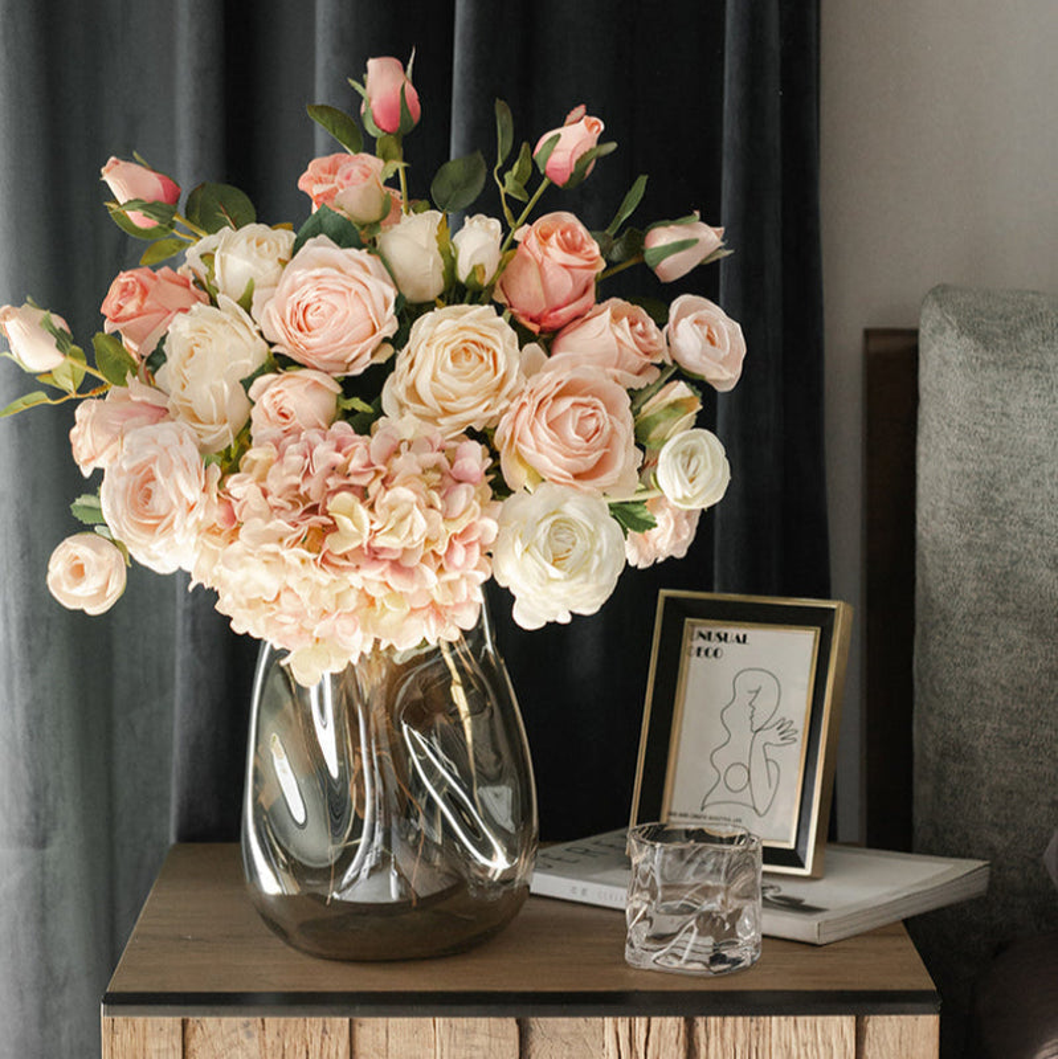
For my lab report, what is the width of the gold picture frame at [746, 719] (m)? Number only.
0.136
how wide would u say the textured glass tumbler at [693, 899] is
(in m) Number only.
0.080
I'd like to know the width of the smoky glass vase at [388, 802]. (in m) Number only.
0.183
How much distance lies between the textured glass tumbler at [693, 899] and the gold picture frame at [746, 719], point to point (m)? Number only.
0.198
